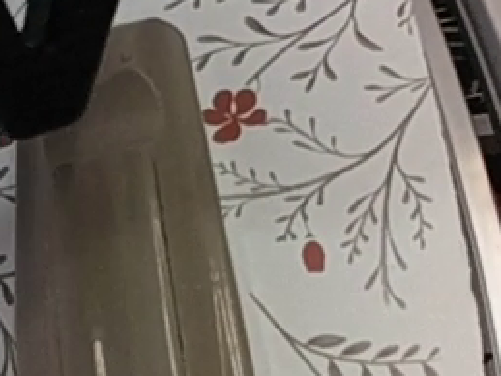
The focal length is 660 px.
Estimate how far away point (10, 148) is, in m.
0.189
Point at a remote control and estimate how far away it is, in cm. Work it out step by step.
Pixel: (134, 285)
Opposite edges: (16, 292), (230, 257)
Apparent size = √((230 − 16)² + (292 − 257)²) = 217 px
Actual size ≈ 4.7 cm
Distance from the camera = focal length × actual size / apparent size = 660 × 4.7 / 217 = 14.3 cm
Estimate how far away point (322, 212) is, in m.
0.159
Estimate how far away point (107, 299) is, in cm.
12.9
